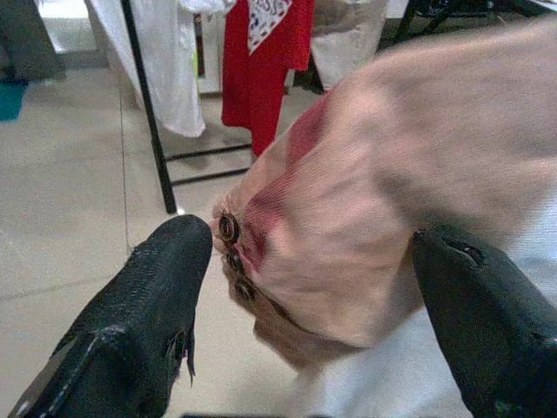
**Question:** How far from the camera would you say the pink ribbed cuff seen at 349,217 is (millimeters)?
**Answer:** 108 mm from the camera.

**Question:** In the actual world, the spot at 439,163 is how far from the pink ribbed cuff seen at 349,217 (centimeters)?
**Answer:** Straight line: 2.9 cm.

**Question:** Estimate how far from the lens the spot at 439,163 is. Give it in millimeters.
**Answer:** Roughly 99 mm from the viewpoint.

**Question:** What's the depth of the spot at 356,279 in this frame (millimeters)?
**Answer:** Estimated at 115 mm.

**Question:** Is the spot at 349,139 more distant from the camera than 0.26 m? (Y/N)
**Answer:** N.

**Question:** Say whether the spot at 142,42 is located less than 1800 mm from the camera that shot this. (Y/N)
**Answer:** Y.

